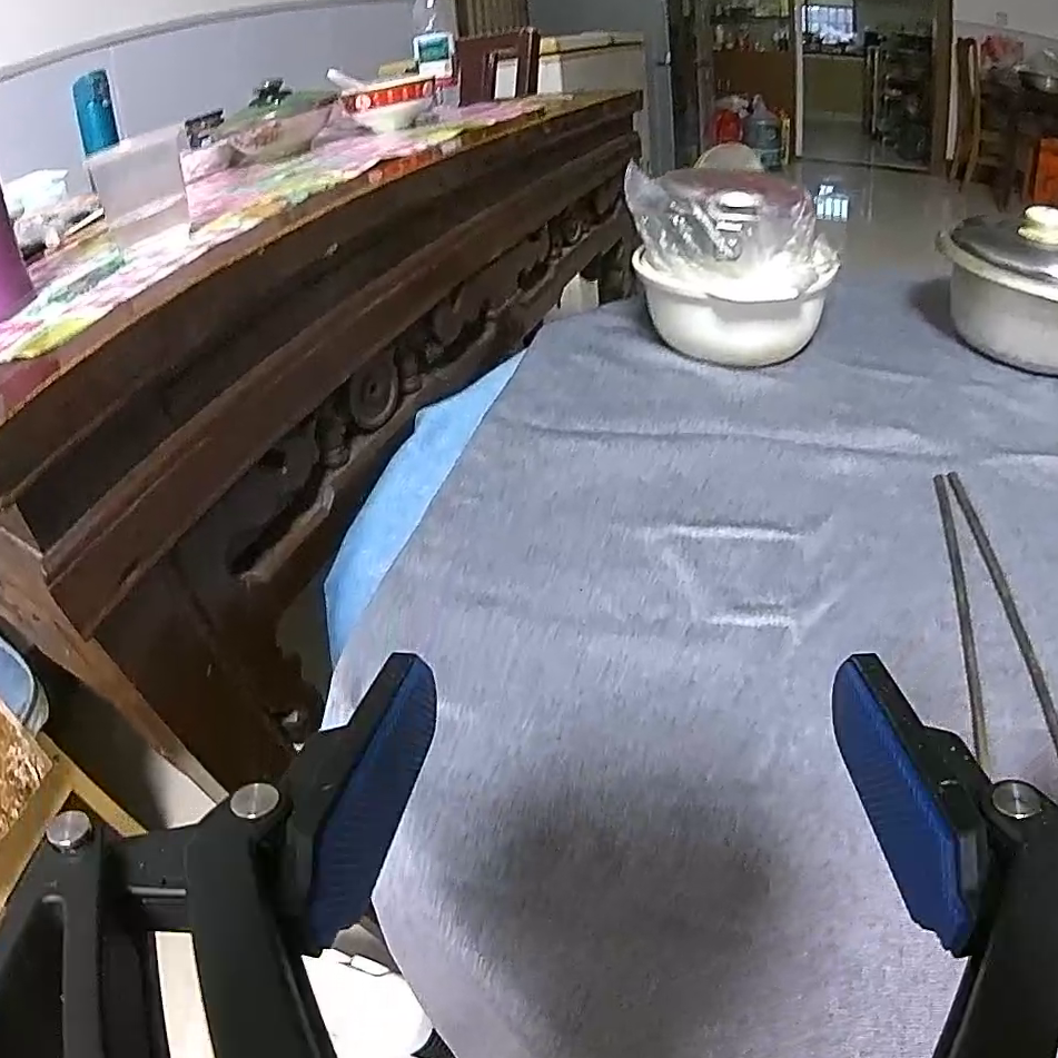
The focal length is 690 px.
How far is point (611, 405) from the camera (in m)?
0.55
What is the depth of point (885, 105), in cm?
416.1
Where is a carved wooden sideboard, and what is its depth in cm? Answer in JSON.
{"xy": [138, 493], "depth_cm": 27.6}
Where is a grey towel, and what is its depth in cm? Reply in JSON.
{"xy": [639, 900], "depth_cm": 24.4}
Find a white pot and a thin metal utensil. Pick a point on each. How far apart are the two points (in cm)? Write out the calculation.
White pot: at (707, 327), depth ≈ 56.0 cm
Thin metal utensil: at (997, 574), depth ≈ 36.9 cm
Gap across the image ≈ 24.4 cm
Depth gap = 56.0 − 36.9 = 19.1 cm
Total distance = √(gap across the image² + depth gap²) = √(24.4² + 19.1²) = 31.0 cm
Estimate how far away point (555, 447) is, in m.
0.50
